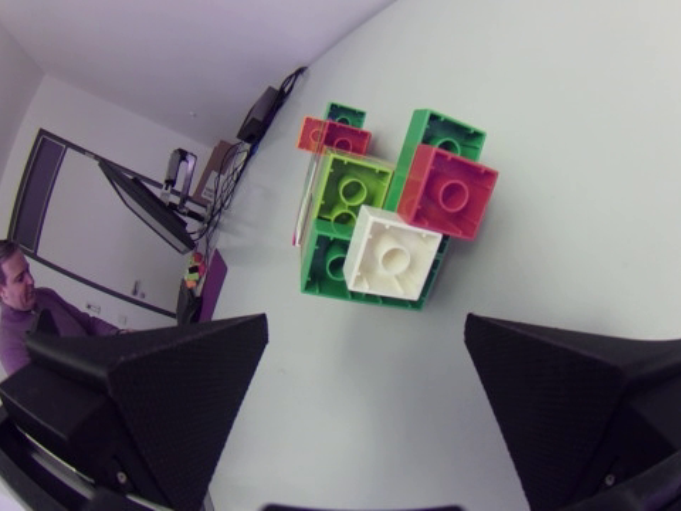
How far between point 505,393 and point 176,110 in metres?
2.086

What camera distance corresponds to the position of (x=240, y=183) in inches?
34.89

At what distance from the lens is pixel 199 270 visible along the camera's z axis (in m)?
0.939

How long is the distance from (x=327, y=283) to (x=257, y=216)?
446mm

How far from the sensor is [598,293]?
3.84 inches

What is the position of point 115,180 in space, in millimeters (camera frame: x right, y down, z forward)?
(-629, -193, 718)

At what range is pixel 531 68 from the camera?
155 millimetres

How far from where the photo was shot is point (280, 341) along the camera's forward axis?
1.053ft

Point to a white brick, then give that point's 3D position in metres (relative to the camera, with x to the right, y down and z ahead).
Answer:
(390, 254), at (0.021, 0.000, 0.132)

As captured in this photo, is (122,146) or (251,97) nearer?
(251,97)

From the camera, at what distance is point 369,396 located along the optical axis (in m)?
0.190

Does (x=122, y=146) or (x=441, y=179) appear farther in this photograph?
(x=122, y=146)

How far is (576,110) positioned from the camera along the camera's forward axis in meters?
0.123

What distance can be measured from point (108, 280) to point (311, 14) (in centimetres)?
266.8

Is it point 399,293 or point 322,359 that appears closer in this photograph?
point 399,293

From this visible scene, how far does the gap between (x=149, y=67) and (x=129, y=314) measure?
6.816 feet

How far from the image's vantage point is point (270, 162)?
64.6 centimetres

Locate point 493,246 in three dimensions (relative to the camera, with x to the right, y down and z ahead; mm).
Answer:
(77, -4, 151)
